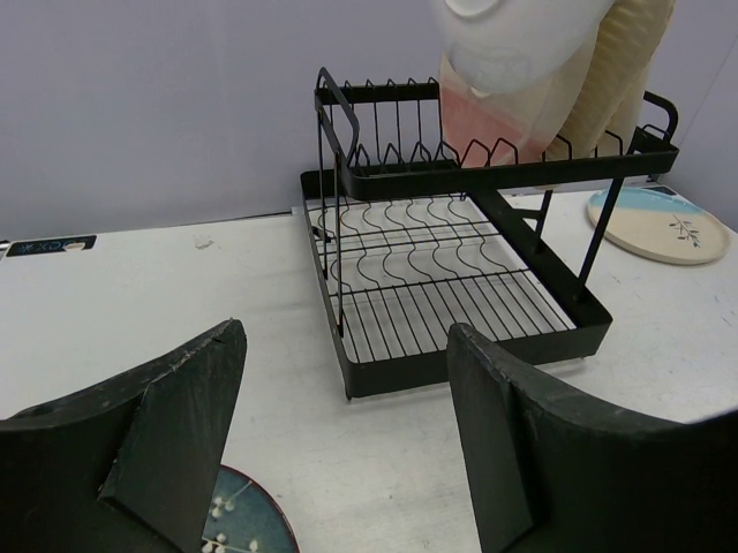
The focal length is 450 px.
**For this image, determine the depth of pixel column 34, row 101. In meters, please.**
0.559 meters, roughly.

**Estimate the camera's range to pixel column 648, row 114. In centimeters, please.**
I'd say 79.0 centimeters.

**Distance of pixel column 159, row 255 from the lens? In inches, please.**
I'd say 24.7 inches.

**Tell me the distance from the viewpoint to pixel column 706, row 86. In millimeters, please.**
Close to 776 millimeters.

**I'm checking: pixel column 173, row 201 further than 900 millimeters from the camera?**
No

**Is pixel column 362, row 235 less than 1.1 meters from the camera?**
Yes

